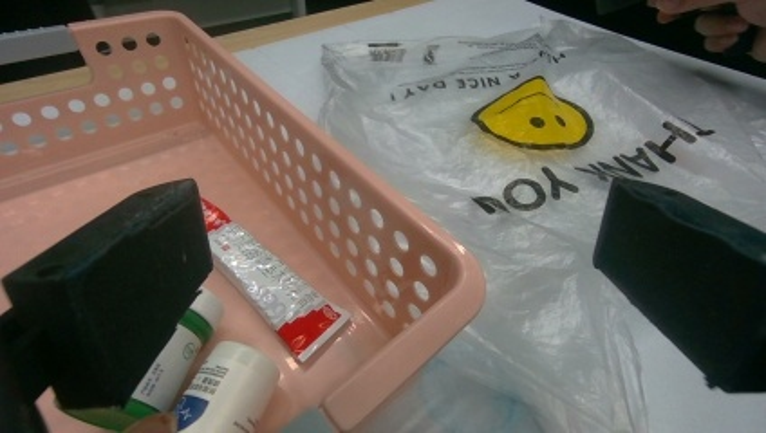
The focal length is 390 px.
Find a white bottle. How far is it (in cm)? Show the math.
Location: (226, 396)
Edge pixels: (193, 379), (262, 411)
Span in pixels = sqrt((262 - 193)**2 + (411 - 379)**2) = 76 px
Actual span ~ 2.9 cm
Distance from the camera = focal length * actual span / span in pixels = 390 * 2.9 / 76 = 14.9 cm
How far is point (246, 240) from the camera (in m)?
0.216
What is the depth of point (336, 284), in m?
0.216
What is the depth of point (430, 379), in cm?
18.4
